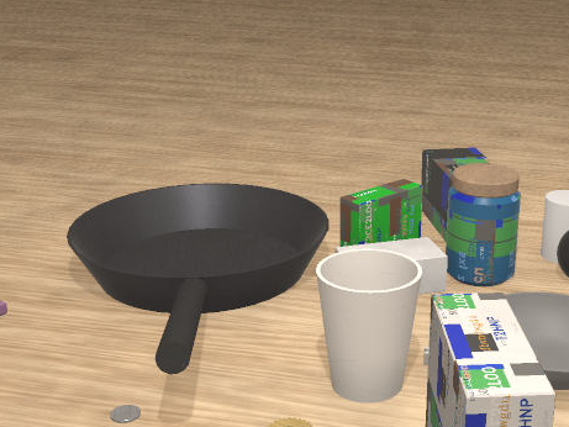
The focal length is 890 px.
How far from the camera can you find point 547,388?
0.35 m

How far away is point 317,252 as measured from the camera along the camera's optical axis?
90.2cm

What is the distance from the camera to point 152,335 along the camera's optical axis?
0.75m

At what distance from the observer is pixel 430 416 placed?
1.461ft

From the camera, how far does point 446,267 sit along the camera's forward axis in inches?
31.56

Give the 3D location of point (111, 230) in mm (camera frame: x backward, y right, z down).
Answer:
(-908, -169, 16)

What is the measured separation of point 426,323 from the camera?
0.75 meters

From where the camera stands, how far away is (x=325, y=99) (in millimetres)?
1517

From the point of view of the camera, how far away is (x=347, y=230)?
83.6 centimetres

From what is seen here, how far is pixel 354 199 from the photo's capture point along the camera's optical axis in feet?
2.71
